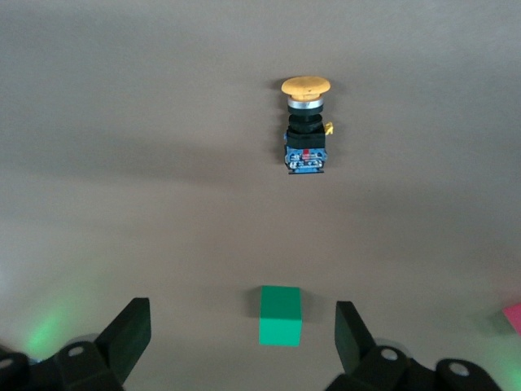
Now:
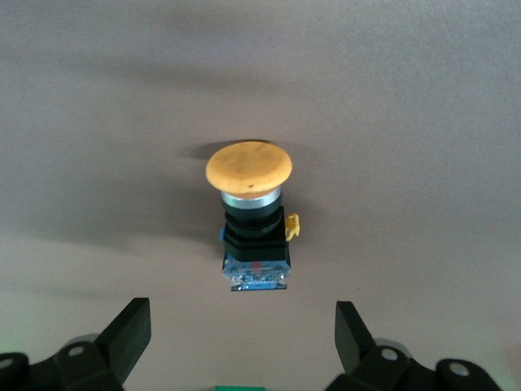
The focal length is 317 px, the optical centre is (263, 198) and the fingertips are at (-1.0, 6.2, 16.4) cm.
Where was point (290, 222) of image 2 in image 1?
[326, 127]
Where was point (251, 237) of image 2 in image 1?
[304, 132]
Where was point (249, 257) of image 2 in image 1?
[302, 145]
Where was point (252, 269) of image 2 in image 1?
[303, 155]
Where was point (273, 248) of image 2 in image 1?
[317, 138]
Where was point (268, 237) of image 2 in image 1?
[314, 131]
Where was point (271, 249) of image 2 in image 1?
[316, 139]
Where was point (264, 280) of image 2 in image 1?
[310, 165]
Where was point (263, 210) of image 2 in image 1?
[314, 110]
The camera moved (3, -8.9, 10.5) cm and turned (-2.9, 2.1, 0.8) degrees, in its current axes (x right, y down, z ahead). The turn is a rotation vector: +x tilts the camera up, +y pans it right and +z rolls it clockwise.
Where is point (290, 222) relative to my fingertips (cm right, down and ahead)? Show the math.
In image 1: (326, 127)
Lens distortion: small
Corrected for the turn = (326, 127) rotated by (2.9, -2.1, -0.8) degrees = (314, 110)
Shift in y = 110 − 222 = -112 px
Pixels from centre = 110 − 198 = -88 px
Depth = (focal length × move down − pixels from centre × move ahead) ÷ shift = (317 × (-8.9) − (-88) × 10.5) ÷ (-112) = (-2821.3 − (-924)) ÷ (-112) = -1897.3 ÷ (-112) = 16.9 cm
Right of the camera = (x − centre x) × depth ÷ focal length = (290 − 263) × 16.9 ÷ 317 = 1.4 cm
Down from the camera = (y − centre y) × depth ÷ focal length = (222 − 198) × 16.9 ÷ 317 = 1.3 cm
From the fingertips = (right, down, depth) − fingertips = (1.4, 1.3, 16.9) − (-1.0, 6.2, 16.4) = (2.4, -4.9, 0.5) cm
Would the fingertips close on that exact spot? no
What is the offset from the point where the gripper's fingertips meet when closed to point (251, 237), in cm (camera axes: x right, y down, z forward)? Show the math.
In image 1: (304, 132)
Lens distortion: small
Corrected for the turn = (304, 132) rotated by (2.9, -2.1, -0.8) degrees = (292, 115)
Shift in y = 115 − 237 = -122 px
Pixels from centre = 115 − 198 = -83 px
Depth = (focal length × move down − pixels from centre × move ahead) ÷ shift = (317 × (-8.9) − (-83) × 10.5) ÷ (-122) = (-2821.3 − (-871.5)) ÷ (-122) = -1949.8 ÷ (-122) = 16.0 cm
Right of the camera = (x − centre x) × depth ÷ focal length = (251 − 263) × 16.0 ÷ 317 = -0.6 cm
Down from the camera = (y − centre y) × depth ÷ focal length = (237 − 198) × 16.0 ÷ 317 = 2.0 cm
From the fingertips = (right, down, depth) − fingertips = (-0.6, 2.0, 16.0) − (-1.0, 6.2, 16.4) = (0.4, -4.2, -0.4) cm
Would the fingertips close on that exact spot? no
